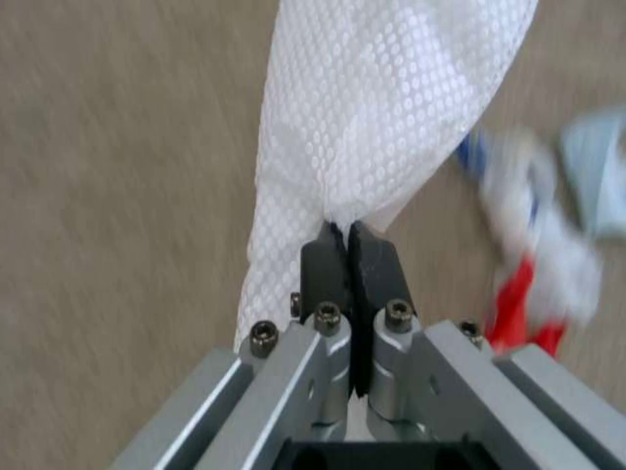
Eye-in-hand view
Report the depth value at point [111, 236].
=> 25.6cm.
whats closer to the camera point [12, 354] or point [447, 192]
=> Point [12, 354].
What distance separates point [74, 311] from point [541, 256]?
=> 37.3cm.
how far away is point [82, 140] from the camera in this shot
=> 27.9cm.
How far from point [120, 81] is point [82, 140]?
=> 5.8cm.
